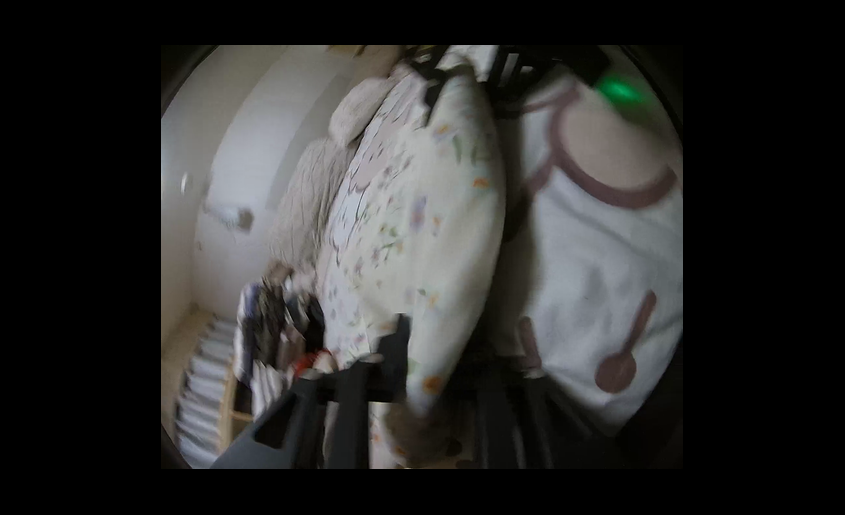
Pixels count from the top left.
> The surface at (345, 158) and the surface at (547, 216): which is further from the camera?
Probably the surface at (345, 158).
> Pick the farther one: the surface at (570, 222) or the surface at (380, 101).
I'd go with the surface at (380, 101).
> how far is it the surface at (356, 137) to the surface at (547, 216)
Roughly 92.3 centimetres in a straight line.
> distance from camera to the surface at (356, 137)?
About 72.5 centimetres from the camera.
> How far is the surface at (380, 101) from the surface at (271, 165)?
~85.1 centimetres
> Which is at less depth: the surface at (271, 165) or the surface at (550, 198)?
The surface at (550, 198) is closer to the camera.
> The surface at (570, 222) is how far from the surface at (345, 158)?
approx 91.6 centimetres
